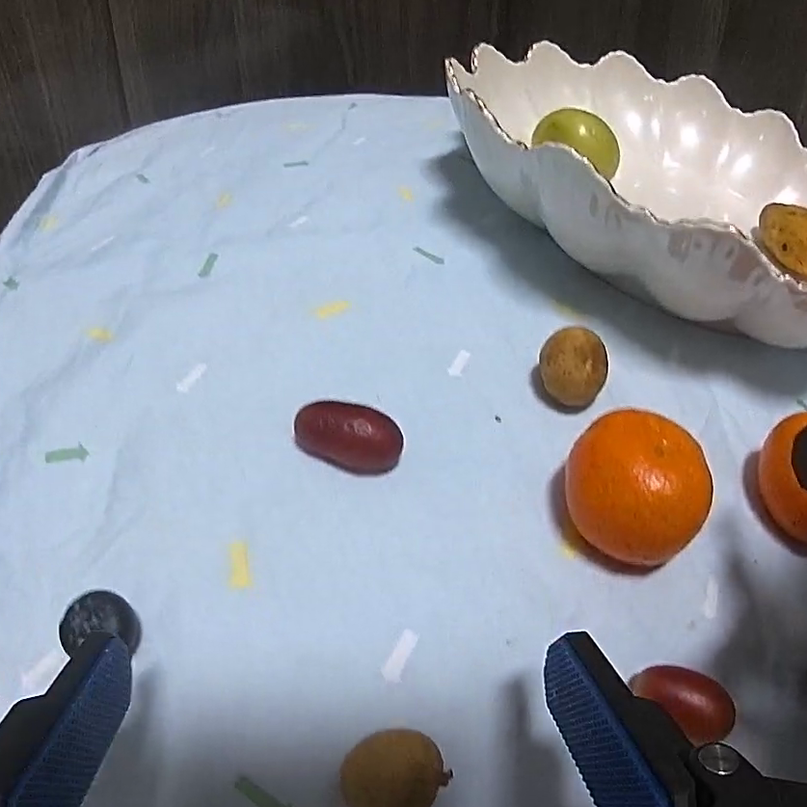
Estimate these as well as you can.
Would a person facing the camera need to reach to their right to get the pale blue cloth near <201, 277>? yes
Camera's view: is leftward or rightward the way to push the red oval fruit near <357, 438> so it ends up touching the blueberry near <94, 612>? leftward
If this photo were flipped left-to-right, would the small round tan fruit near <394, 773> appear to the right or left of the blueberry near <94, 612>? left
